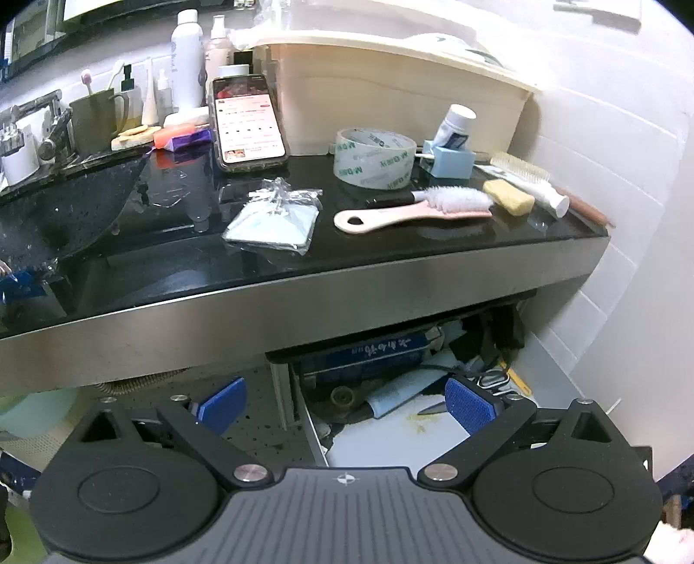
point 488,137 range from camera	43.4cm.
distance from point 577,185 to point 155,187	57.4cm.
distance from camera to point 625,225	34.0cm.
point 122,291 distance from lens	17.5cm.
